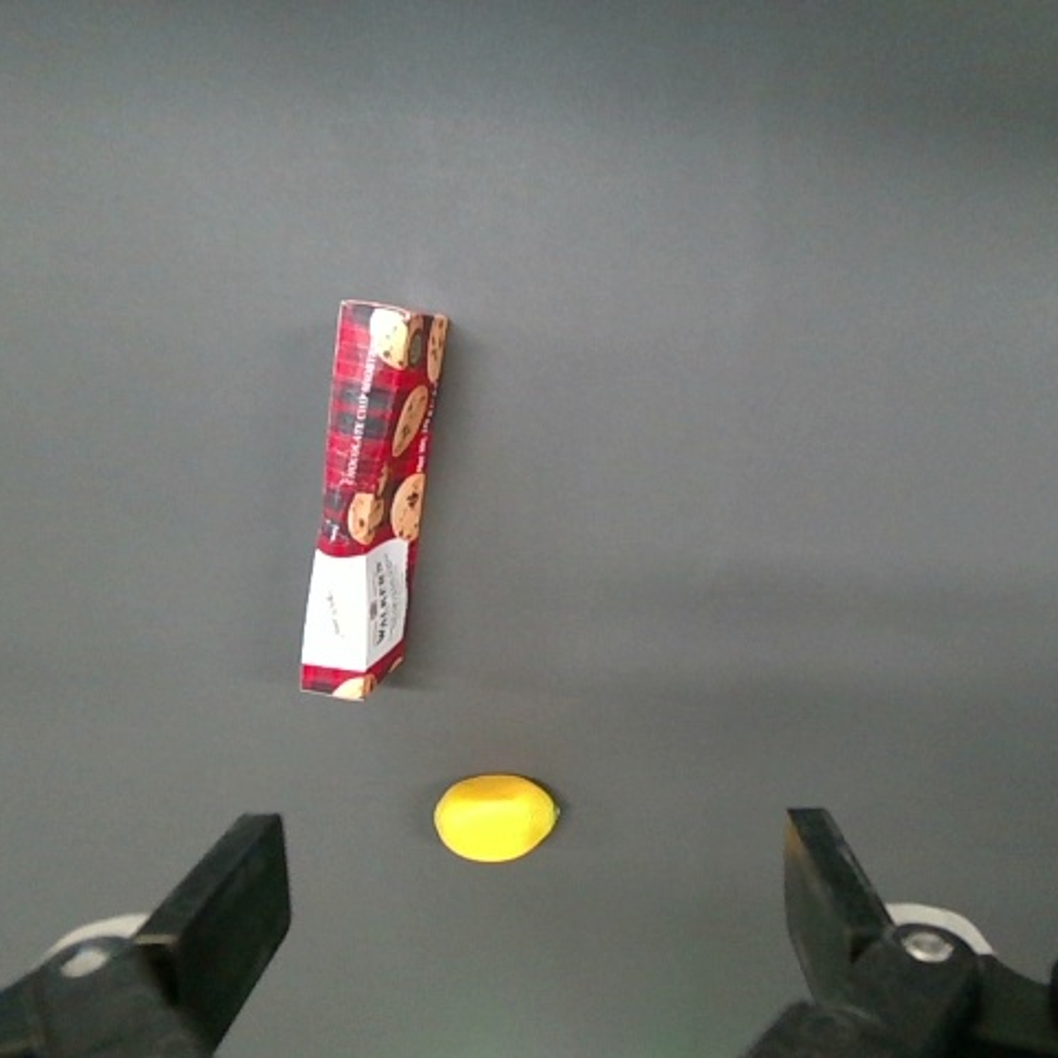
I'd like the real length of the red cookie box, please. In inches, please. It measures roughly 8.9 inches.
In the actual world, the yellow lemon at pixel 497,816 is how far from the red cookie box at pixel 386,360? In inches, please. That's roughly 11.9 inches.
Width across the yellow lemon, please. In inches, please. I'd say 2.2 inches.
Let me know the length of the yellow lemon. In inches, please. It comes to about 3.1 inches.
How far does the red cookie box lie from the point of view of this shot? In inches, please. I'd say 18.2 inches.
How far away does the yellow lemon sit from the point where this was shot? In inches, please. That's 22.2 inches.
